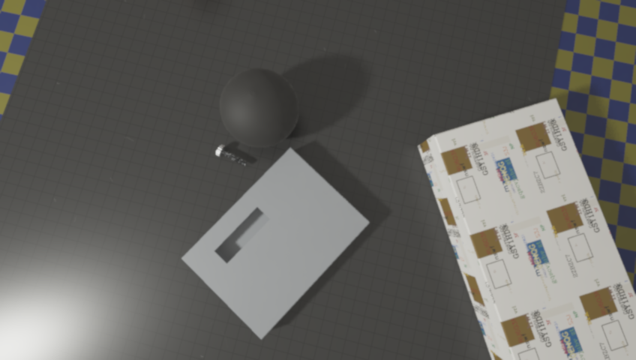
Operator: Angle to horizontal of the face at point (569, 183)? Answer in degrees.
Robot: 0
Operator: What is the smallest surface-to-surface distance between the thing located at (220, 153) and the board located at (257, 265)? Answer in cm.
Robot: 1.7
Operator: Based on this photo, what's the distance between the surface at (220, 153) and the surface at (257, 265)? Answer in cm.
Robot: 9.1
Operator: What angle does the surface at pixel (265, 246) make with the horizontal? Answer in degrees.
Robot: 0
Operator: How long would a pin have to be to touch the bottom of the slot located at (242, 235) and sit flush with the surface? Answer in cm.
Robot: 1.1
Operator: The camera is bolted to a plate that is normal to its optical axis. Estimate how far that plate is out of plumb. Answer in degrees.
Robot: 83
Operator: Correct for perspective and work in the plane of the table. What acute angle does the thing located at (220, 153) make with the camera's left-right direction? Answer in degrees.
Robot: 29
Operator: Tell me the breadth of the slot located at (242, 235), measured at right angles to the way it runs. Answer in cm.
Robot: 1.3
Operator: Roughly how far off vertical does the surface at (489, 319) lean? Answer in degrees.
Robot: 0
